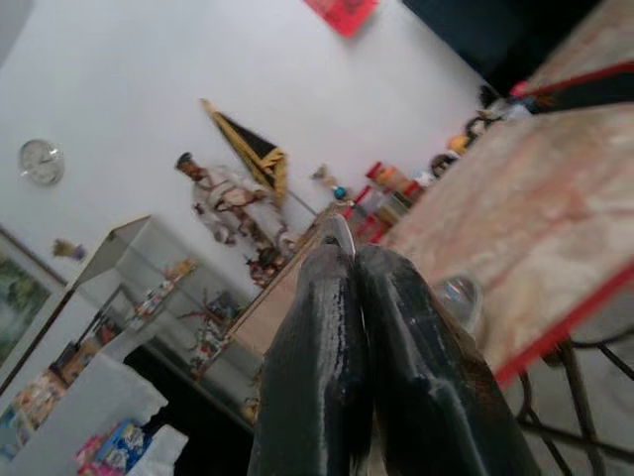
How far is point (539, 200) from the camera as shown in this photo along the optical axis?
1.988 feet

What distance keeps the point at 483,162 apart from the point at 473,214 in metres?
0.255

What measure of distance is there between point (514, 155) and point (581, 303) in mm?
527

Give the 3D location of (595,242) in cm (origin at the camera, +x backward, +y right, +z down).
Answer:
(-43.4, 30.8, 1.2)

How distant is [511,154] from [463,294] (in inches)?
18.71

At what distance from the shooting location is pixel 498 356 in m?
0.430

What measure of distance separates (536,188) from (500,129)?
50.2cm

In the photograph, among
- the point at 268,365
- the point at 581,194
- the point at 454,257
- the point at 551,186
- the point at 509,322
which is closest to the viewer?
the point at 268,365

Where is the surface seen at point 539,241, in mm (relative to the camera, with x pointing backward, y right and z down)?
(-525, 296, 13)

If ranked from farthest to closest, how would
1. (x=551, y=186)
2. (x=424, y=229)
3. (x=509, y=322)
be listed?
1. (x=424, y=229)
2. (x=551, y=186)
3. (x=509, y=322)

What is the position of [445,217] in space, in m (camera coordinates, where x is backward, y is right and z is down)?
(-0.922, 0.299, -0.032)

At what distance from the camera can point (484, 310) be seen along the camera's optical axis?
20.10 inches

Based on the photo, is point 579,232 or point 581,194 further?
point 581,194

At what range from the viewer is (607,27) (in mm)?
945

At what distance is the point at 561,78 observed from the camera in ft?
3.132

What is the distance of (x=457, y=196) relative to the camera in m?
0.955

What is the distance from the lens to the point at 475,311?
0.498 m

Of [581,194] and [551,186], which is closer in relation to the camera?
[581,194]

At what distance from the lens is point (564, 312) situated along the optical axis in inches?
15.81

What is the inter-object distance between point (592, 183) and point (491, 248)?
0.532 ft

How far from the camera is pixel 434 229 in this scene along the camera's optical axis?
925mm

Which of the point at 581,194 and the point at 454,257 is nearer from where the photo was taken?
the point at 581,194
